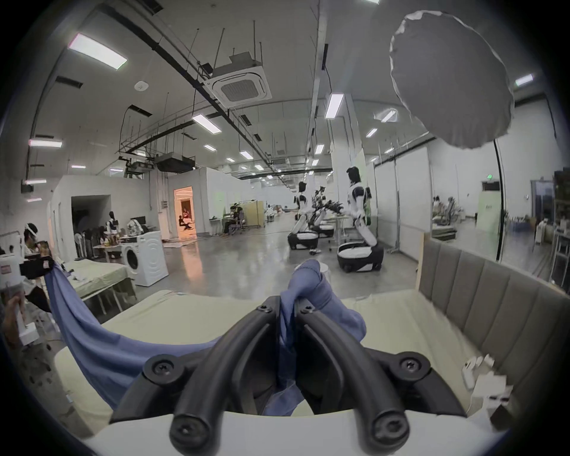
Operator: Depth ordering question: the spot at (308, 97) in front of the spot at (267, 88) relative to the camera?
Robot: Nope.
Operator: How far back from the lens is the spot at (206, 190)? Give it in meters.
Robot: Maybe 6.80 meters.
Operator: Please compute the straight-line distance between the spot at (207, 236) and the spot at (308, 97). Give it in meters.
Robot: Roughly 7.12 meters in a straight line.
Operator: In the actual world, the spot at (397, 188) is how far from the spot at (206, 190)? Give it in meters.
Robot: It's about 6.97 meters.
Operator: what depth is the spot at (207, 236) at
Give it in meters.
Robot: I'd say 6.99 meters.
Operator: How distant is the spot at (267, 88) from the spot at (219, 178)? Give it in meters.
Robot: I'd say 6.04 meters.
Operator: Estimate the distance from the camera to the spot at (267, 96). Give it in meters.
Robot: It's about 2.68 meters away.
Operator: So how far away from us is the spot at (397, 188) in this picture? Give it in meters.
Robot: The depth is 2.74 meters.
